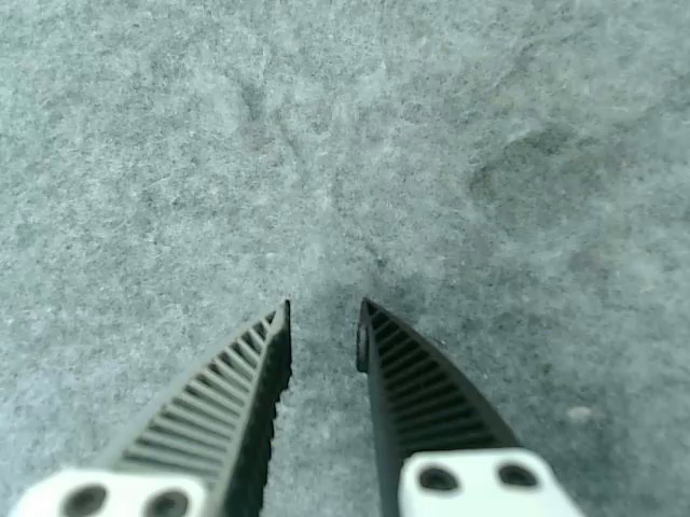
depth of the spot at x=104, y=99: 163mm
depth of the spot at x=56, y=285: 151mm
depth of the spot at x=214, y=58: 163mm
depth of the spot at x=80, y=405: 143mm
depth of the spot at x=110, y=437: 141mm
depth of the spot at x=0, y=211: 158mm
